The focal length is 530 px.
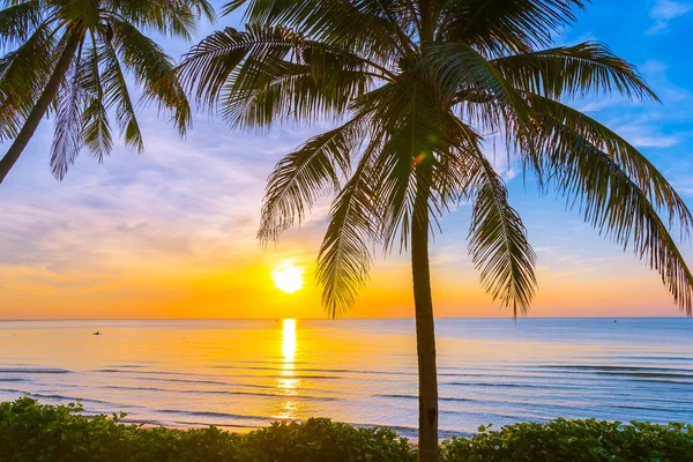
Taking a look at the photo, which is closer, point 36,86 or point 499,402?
point 36,86

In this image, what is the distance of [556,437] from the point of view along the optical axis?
600cm

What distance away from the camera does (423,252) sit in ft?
19.4

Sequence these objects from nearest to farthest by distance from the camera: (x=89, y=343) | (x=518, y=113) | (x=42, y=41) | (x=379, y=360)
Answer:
1. (x=518, y=113)
2. (x=42, y=41)
3. (x=379, y=360)
4. (x=89, y=343)

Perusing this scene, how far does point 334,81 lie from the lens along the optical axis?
5973mm

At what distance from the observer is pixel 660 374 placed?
30797 millimetres

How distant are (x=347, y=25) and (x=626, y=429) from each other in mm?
5607

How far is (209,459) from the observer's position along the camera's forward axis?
6.32m

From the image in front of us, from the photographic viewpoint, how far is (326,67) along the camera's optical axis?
19.5ft

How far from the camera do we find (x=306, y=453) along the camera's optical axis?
19.7 feet

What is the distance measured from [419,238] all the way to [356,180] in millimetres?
1646

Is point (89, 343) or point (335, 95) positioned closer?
point (335, 95)

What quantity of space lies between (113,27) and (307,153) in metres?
6.92

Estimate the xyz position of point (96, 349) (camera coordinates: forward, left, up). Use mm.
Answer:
(51281, 24254, -11483)

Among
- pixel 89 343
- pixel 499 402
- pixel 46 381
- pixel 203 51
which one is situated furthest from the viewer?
pixel 89 343

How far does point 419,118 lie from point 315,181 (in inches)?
98.2

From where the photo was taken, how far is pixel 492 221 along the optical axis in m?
6.57

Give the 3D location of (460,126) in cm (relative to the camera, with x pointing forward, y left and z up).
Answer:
(602, -130, 119)

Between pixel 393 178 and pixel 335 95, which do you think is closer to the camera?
pixel 393 178

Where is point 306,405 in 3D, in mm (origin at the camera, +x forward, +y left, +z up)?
(21203, 1598, -7017)

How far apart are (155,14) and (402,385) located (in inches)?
813

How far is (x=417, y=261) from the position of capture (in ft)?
19.4

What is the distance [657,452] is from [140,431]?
6331 mm
